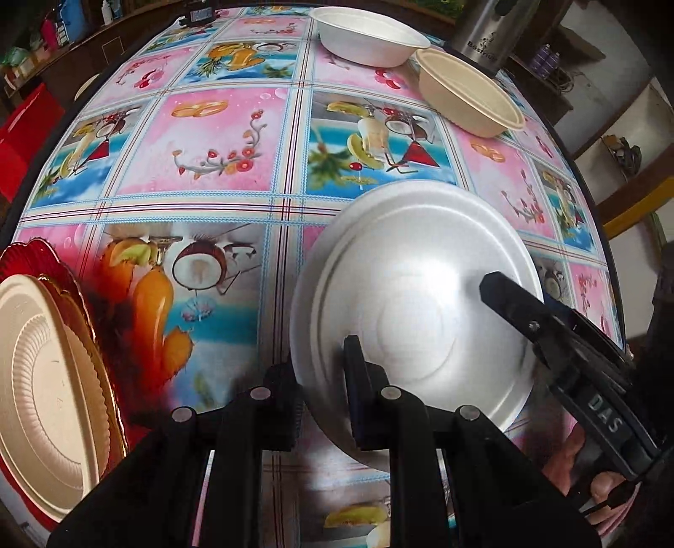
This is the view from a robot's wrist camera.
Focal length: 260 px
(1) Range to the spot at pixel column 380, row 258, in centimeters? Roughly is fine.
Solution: 13 cm
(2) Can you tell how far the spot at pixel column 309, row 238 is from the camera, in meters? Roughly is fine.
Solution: 0.15 m
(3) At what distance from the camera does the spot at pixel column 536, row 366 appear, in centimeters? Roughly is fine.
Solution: 9 cm
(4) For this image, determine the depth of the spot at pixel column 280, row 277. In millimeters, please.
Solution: 141 mm
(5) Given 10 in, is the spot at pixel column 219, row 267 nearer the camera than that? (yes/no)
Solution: Yes
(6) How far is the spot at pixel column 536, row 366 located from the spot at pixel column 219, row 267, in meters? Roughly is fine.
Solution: 0.18 m
